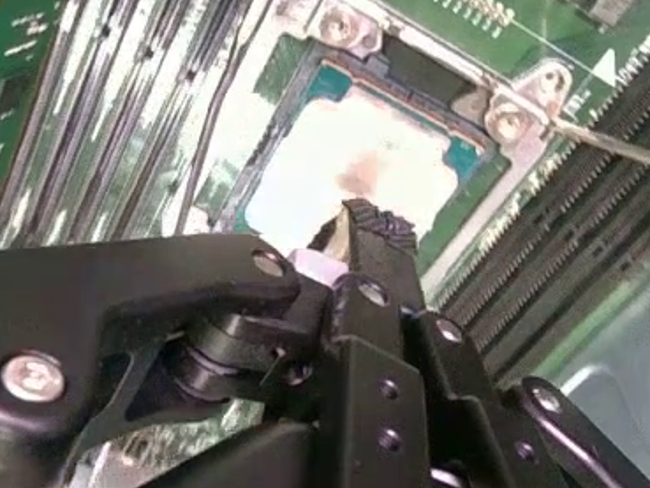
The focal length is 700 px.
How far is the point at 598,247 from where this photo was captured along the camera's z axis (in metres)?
0.19

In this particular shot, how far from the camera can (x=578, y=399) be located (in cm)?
20.7

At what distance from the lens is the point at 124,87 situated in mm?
166

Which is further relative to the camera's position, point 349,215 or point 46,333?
point 349,215

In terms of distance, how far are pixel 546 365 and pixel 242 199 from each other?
0.11 meters

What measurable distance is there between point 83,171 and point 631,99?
0.14 m

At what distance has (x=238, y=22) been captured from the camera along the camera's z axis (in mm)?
159

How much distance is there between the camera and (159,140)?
17.4 centimetres

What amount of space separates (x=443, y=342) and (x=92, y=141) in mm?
102

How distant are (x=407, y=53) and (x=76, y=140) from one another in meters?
0.08

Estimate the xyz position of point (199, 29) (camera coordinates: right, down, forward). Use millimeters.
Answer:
(-28, -48, 160)

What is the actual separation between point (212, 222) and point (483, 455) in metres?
0.11

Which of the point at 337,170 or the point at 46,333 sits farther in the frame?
the point at 337,170

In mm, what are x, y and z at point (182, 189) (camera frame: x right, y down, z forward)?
(-37, -14, 182)

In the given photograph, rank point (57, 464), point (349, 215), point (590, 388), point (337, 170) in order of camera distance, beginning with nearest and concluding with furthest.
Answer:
point (57, 464) < point (349, 215) < point (337, 170) < point (590, 388)

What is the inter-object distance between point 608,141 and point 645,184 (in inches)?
1.55

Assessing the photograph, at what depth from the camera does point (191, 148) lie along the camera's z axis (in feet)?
0.58

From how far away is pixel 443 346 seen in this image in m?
0.12

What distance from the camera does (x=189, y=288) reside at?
0.10 metres

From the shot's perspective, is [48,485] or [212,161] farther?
[212,161]

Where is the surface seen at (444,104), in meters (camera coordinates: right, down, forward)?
(0.029, -0.033, 0.170)

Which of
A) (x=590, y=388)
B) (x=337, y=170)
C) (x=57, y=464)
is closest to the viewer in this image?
(x=57, y=464)

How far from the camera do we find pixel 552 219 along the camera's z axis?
188mm
